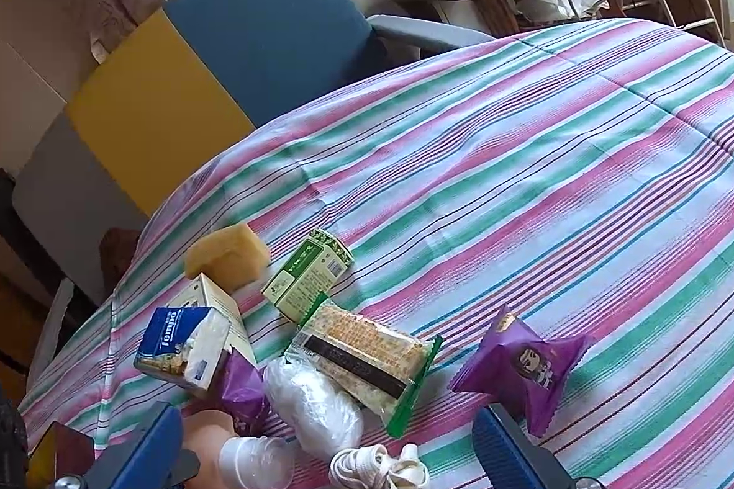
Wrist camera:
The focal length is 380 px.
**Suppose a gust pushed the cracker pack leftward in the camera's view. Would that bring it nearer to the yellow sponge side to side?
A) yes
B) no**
A

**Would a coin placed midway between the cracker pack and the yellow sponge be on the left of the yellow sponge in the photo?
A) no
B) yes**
A

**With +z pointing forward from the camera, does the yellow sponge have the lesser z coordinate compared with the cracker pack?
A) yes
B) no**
B

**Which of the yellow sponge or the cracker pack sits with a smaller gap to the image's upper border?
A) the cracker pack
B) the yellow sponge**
B

